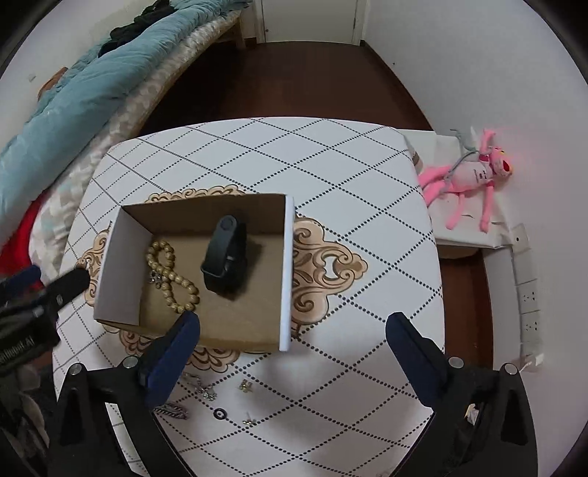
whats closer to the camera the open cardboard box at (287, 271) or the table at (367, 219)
open cardboard box
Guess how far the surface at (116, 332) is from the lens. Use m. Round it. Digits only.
0.20
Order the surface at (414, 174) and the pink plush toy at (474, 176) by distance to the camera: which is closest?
surface at (414, 174)
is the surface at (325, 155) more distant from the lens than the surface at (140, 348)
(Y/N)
Y
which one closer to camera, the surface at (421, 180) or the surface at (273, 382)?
surface at (273, 382)
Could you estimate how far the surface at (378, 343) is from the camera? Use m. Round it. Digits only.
0.20
